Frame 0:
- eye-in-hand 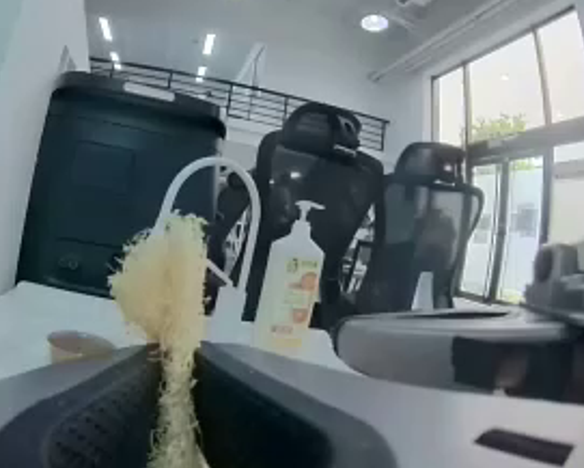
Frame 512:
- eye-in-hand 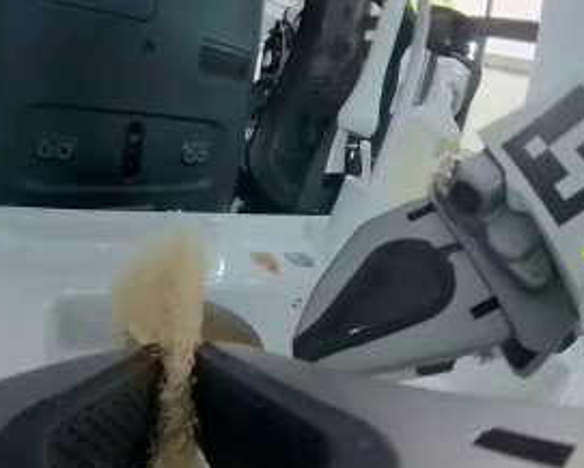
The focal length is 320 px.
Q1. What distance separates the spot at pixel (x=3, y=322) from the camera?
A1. Depth: 16.4 centimeters.

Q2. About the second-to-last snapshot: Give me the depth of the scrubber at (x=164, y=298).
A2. Roughly 9.7 centimeters.

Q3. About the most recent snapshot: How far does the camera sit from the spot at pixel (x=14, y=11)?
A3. Approximately 22.4 centimeters.

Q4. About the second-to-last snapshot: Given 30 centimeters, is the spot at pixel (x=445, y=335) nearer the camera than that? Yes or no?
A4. Yes.

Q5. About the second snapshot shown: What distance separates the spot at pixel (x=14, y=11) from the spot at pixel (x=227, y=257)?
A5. approx 39.7 centimeters

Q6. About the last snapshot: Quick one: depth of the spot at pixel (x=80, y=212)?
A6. Approximately 29.8 centimeters.

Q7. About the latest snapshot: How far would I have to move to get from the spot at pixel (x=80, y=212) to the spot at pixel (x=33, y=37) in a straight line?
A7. About 22.8 centimeters.

